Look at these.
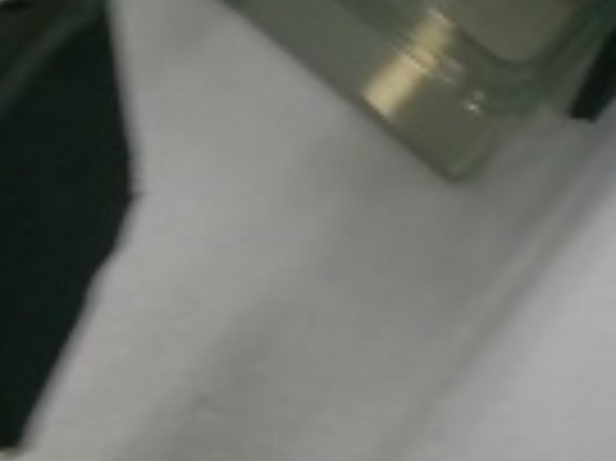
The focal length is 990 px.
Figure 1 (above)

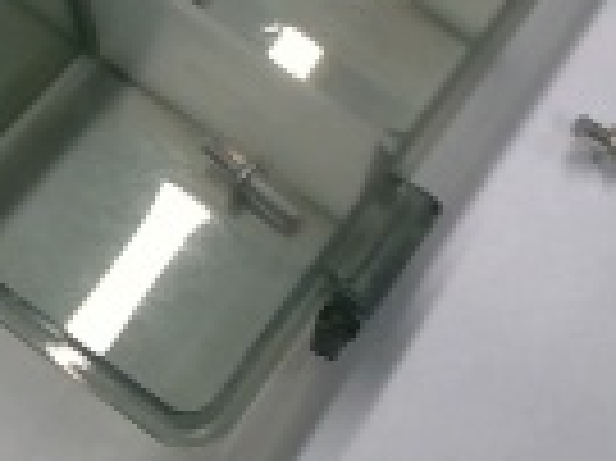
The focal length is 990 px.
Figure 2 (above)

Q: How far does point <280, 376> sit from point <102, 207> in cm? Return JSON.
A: {"answer_cm": 4.4}
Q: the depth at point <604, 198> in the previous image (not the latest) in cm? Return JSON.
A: {"answer_cm": 16.5}
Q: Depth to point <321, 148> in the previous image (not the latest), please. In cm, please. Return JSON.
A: {"answer_cm": 16.7}
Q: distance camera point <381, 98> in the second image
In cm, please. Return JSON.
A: {"answer_cm": 19.5}
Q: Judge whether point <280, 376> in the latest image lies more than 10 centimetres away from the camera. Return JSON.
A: {"answer": true}
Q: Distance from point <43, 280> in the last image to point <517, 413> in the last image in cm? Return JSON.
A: {"answer_cm": 8.6}
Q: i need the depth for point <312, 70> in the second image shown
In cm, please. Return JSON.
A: {"answer_cm": 19.6}
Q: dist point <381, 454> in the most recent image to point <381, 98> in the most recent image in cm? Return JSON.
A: {"answer_cm": 6.8}
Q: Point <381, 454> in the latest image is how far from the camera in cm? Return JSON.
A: {"answer_cm": 17.4}
